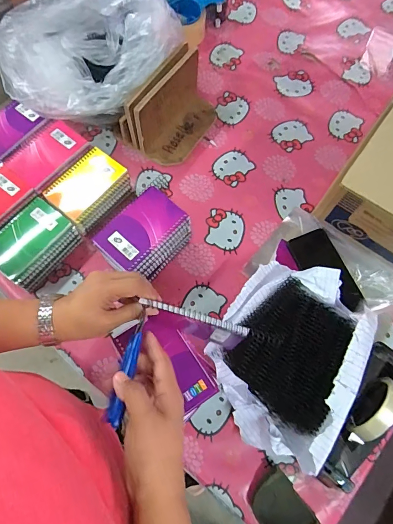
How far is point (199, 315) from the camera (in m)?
0.395
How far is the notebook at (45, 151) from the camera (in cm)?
63.3
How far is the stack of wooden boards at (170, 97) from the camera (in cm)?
66.8
